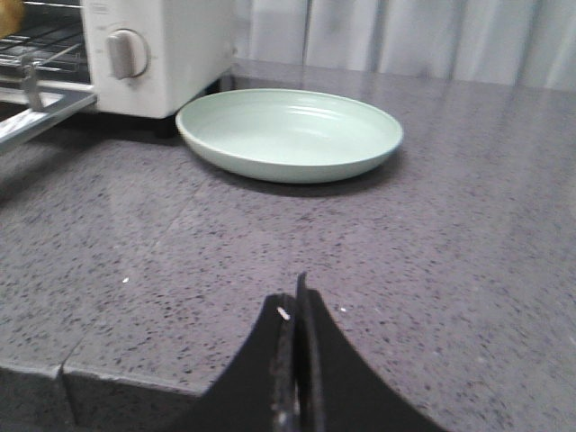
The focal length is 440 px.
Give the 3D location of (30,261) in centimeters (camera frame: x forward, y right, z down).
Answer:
(24.5, -14.0, 3.1)

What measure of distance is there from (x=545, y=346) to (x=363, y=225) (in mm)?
124

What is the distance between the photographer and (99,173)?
0.341m

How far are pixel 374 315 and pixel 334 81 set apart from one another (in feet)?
1.588

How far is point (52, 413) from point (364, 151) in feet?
0.970

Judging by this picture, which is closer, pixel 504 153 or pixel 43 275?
pixel 43 275

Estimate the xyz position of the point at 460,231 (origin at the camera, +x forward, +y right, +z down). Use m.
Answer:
(0.298, 0.117, 0.017)

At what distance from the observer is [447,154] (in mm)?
420

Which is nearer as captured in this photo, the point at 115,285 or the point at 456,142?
the point at 115,285

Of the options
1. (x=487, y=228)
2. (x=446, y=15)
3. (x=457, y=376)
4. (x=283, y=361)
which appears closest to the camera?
(x=283, y=361)

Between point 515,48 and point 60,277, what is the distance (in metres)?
0.687

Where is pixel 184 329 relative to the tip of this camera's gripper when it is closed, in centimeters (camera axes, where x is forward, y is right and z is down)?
(9.0, -5.0, 2.6)

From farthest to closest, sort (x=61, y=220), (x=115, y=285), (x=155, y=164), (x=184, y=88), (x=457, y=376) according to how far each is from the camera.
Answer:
(x=184, y=88), (x=155, y=164), (x=61, y=220), (x=115, y=285), (x=457, y=376)

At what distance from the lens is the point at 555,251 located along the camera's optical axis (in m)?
0.283

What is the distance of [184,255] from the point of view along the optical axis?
0.257 metres

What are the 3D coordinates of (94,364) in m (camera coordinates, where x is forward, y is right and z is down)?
(0.188, -0.080, 0.067)

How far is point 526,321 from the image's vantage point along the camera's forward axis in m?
0.226

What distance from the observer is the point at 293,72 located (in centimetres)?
68.0

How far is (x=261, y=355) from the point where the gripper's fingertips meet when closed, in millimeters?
35

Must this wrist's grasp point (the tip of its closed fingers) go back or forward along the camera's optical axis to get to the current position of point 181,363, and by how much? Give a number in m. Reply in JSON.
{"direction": "forward", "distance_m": 0.074}

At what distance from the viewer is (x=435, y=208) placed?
32.5 cm

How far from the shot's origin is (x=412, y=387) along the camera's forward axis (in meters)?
0.187

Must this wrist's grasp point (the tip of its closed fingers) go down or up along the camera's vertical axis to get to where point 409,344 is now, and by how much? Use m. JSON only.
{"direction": "down", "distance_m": 0.033}

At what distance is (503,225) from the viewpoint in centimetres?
30.8

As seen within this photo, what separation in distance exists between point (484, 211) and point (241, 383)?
0.293 metres

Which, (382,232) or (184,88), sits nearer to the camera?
(382,232)

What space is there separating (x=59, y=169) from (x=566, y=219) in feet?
1.237
